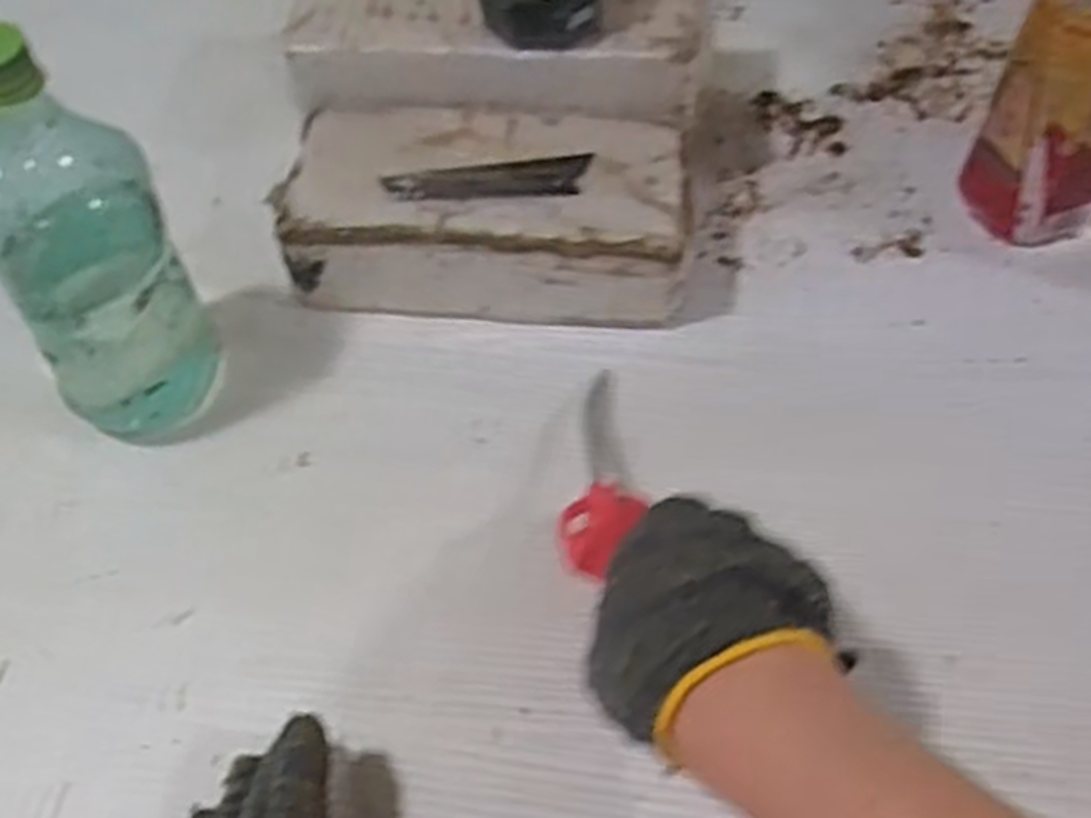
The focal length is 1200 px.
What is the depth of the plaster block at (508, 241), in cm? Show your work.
Opposite edges: (270, 202), (694, 228)
Actual size ≈ 22.5 cm
Size in pixels = √((694 - 270)² + (228 - 202)²) = 425 px
Depth = focal length · actual size / size in pixels = 1200 · 22.5 / 425 = 63.5 cm
